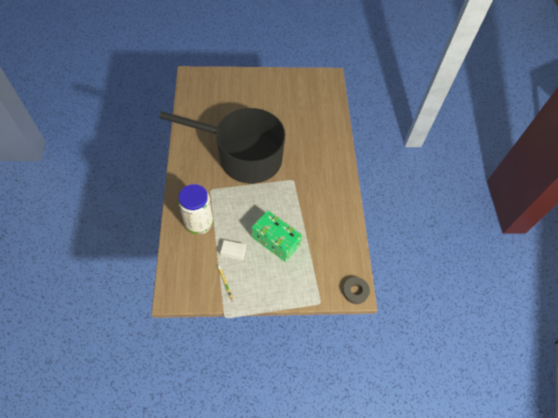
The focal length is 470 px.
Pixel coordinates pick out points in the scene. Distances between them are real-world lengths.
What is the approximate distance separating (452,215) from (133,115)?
1710 mm

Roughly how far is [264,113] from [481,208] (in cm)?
139.0

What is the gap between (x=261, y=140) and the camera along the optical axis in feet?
4.917

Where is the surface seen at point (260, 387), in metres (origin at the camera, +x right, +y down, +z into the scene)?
(-0.073, 0.696, 1.849)

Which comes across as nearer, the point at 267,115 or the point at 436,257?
the point at 267,115

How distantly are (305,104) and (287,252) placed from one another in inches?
23.13

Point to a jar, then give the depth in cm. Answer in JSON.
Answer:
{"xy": [195, 209], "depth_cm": 120.9}

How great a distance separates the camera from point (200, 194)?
1.222 meters

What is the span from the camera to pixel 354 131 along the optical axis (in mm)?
2527

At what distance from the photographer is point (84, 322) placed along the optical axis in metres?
1.948

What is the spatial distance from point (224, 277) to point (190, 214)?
0.190 metres

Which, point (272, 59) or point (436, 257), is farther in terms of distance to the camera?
point (272, 59)

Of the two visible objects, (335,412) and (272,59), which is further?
(272,59)

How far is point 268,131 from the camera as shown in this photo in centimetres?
148.2

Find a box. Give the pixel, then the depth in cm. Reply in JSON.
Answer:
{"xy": [276, 235], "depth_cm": 126.0}

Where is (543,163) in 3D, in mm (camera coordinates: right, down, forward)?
(1072, -185, 1920)

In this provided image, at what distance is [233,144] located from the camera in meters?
1.487

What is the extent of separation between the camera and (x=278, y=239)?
1.253m

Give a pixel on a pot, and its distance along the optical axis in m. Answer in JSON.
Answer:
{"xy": [245, 143], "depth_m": 1.491}

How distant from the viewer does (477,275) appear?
83.85 inches
